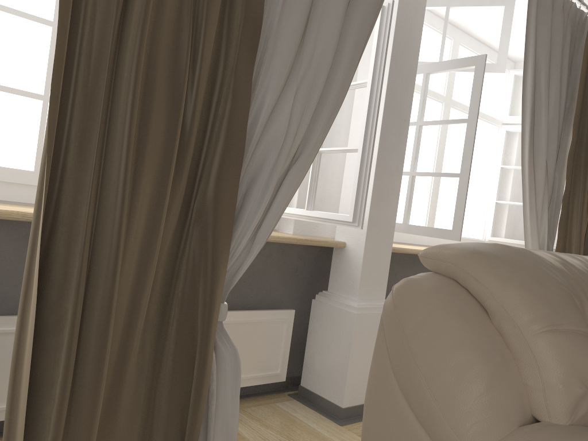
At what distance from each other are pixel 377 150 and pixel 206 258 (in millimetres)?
1256

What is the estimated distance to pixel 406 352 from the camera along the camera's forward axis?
48.1 inches

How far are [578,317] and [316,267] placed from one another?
160 centimetres

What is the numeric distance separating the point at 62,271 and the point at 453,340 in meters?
0.89

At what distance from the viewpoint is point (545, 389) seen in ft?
3.57

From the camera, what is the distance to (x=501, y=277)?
1.21 m

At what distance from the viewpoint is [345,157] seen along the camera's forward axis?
2738 millimetres

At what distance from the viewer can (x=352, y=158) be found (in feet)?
8.13

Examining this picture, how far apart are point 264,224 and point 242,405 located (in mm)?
1158

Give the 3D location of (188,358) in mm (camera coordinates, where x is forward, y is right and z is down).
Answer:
(1368, -283, 371)

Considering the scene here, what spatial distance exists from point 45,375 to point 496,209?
357cm

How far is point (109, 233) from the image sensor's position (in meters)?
1.14

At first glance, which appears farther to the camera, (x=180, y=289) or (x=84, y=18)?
(x=180, y=289)

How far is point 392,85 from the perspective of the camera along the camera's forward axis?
2.38m

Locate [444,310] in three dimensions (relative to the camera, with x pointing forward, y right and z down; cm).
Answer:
(122, 36, 21)

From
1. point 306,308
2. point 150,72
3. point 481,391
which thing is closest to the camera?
point 481,391

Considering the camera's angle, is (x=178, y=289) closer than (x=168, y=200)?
No

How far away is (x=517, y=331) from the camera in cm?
115

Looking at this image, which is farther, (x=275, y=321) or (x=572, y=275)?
(x=275, y=321)

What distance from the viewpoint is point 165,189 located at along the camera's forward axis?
1.26 m

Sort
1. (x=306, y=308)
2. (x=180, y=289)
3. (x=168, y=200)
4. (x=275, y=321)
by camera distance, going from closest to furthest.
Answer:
1. (x=168, y=200)
2. (x=180, y=289)
3. (x=275, y=321)
4. (x=306, y=308)

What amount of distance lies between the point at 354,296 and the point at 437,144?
1.53 metres

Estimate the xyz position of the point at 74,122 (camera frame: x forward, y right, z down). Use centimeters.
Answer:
(114, -49, -22)
